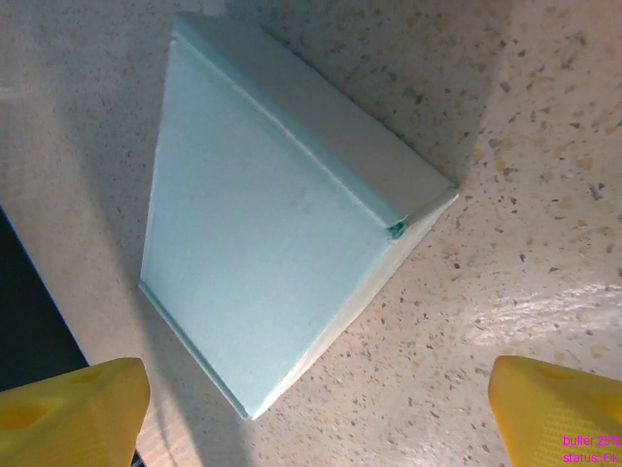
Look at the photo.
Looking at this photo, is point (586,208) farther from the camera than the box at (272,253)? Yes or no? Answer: no
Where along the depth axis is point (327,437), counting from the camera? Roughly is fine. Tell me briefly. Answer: 0.23 m, roughly.
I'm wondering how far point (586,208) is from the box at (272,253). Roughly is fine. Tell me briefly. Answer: Around 0.10 m.
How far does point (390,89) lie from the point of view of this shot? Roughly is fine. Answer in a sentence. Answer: It's 0.13 m away.
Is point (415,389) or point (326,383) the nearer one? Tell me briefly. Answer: Point (415,389), it seems.
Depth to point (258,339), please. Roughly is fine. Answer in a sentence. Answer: It's about 0.16 m away.
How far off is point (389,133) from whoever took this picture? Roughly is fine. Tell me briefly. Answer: 0.13 m.
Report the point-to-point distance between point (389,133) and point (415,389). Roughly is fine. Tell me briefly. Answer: Looks like 0.11 m.
